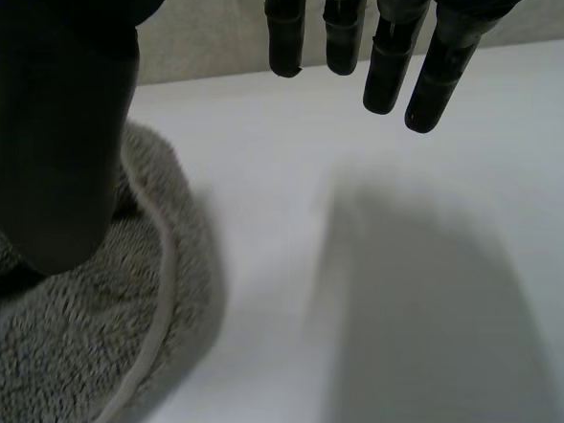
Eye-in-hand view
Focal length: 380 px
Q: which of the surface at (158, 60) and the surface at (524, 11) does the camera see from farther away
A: the surface at (158, 60)
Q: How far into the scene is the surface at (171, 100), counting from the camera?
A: 56.8 centimeters
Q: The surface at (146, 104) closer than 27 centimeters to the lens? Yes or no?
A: no
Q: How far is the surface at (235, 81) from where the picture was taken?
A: 59.7 centimeters
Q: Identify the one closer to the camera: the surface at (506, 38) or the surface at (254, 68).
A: the surface at (506, 38)
